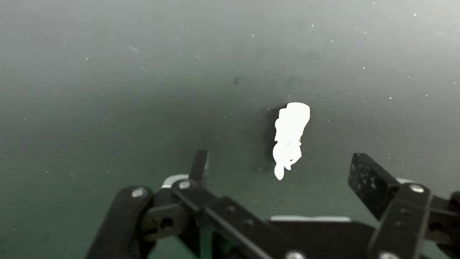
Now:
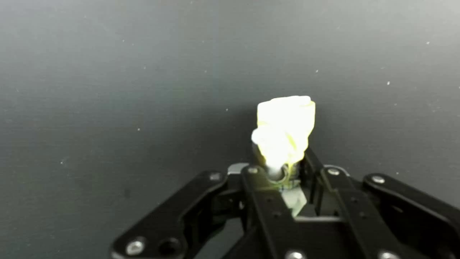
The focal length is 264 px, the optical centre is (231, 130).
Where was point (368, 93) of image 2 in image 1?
[404, 20]
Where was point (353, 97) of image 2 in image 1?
[394, 22]
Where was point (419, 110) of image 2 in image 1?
[432, 34]
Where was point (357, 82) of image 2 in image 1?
[399, 11]
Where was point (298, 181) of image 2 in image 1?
moved
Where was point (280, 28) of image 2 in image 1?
out of view
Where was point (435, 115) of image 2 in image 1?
[440, 38]
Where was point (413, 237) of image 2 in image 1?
on the gripper
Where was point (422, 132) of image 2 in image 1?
[431, 49]
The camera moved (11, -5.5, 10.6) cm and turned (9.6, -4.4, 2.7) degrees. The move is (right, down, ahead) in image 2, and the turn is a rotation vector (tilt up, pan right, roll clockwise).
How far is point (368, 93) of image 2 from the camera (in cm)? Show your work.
Same point in image 1: (404, 20)
Lens distortion: small
Corrected for the turn = (404, 20) rotated by (-9.6, 4.4, -2.7) degrees = (419, 56)
Shift in x = 419 - 368 = 51 px
Pixels from centre = 419 - 231 = 188 px
Depth = (focal length * move right - pixels from centre * move ahead) / shift = (264 * 11 - 188 * 10.6) / 51 = (2904 - 1992.8) / 51 = 911.2 / 51 = 17.9 cm
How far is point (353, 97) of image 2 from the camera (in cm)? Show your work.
Same point in image 1: (394, 22)
Lens distortion: small
Corrected for the turn = (394, 22) rotated by (-9.6, 4.4, -2.7) degrees = (409, 59)
Shift in x = 409 - 353 = 56 px
Pixels from centre = 409 - 231 = 178 px
Depth = (focal length * move right - pixels from centre * move ahead) / shift = (264 * 11 - 178 * 10.6) / 56 = (2904 - 1886.8) / 56 = 1017.2 / 56 = 18.2 cm
